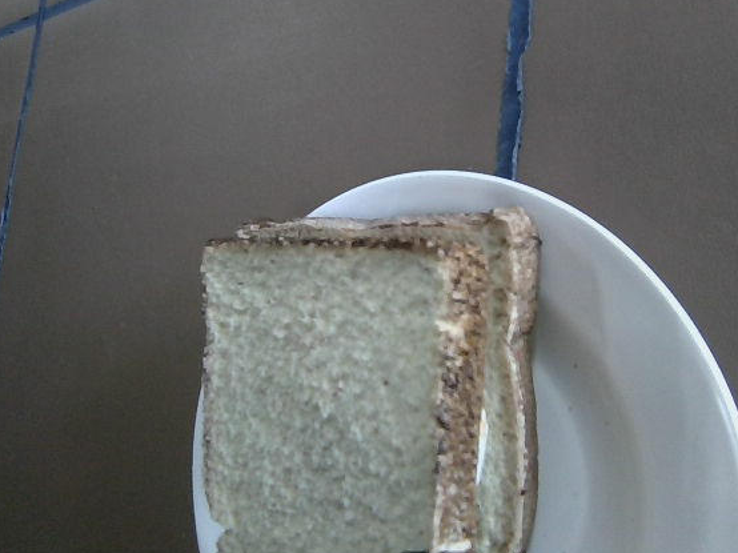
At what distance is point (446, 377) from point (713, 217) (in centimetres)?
10.6

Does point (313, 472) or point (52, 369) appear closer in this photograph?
point (313, 472)

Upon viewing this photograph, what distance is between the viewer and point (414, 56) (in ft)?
0.847

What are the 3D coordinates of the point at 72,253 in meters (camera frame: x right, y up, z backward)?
(-0.189, 0.015, -0.396)

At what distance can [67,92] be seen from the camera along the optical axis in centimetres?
43.1

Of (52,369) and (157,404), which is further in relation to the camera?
(52,369)

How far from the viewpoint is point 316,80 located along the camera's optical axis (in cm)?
29.0

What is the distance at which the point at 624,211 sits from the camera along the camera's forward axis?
7.85 inches

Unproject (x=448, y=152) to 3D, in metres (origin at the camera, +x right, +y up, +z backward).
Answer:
(0.031, 0.049, -0.242)

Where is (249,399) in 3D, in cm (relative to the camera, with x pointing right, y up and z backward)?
(-3.0, -3.1, -15.6)

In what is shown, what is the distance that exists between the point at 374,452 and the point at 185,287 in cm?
20.9

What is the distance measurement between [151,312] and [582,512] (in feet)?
0.800

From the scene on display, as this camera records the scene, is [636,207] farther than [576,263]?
Yes

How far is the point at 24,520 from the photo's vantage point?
0.387 m

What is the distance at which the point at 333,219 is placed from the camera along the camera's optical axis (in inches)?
8.66

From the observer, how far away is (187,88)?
348 mm

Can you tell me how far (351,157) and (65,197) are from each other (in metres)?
0.239

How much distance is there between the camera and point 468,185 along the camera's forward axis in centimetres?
19.6

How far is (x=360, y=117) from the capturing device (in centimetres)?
27.1

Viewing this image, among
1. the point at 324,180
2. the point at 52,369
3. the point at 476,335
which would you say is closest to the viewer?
the point at 476,335

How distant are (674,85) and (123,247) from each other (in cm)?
29.9

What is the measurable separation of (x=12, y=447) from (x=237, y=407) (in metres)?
0.330

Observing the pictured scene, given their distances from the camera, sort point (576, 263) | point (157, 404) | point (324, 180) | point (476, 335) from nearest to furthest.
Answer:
point (476, 335), point (576, 263), point (324, 180), point (157, 404)
